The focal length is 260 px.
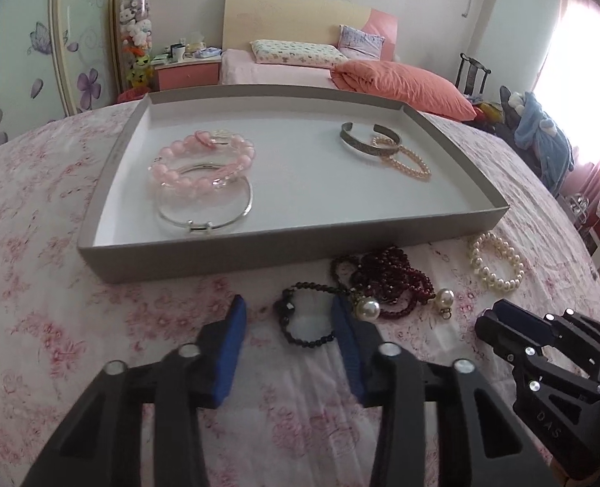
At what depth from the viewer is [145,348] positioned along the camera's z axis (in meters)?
0.10

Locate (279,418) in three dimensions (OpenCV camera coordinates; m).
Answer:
(-0.008, 0.079, 0.096)

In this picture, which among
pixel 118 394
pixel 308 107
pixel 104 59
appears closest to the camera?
pixel 118 394

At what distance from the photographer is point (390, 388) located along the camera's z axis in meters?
0.06

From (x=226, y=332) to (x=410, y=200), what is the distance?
18.1cm

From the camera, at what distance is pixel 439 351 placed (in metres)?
0.13

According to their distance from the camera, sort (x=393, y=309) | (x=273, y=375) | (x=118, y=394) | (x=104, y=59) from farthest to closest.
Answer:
1. (x=104, y=59)
2. (x=393, y=309)
3. (x=273, y=375)
4. (x=118, y=394)

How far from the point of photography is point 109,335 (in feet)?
0.33

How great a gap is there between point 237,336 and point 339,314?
0.04 m

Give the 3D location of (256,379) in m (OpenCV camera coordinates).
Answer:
(-0.019, 0.063, 0.106)

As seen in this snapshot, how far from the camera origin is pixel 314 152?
0.22m

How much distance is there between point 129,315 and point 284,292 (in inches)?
3.35

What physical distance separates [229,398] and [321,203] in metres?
0.14

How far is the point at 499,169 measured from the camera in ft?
1.06

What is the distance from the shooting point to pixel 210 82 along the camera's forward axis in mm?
1451

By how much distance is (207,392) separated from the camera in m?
0.06

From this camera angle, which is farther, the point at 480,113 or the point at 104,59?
the point at 480,113

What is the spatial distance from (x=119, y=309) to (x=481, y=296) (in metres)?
0.24

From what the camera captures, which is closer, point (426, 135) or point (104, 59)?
point (426, 135)

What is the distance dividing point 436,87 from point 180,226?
1365mm

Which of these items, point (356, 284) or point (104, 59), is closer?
point (356, 284)

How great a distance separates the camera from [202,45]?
1.37 meters

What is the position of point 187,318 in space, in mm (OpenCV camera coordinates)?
(-56, 38, 117)
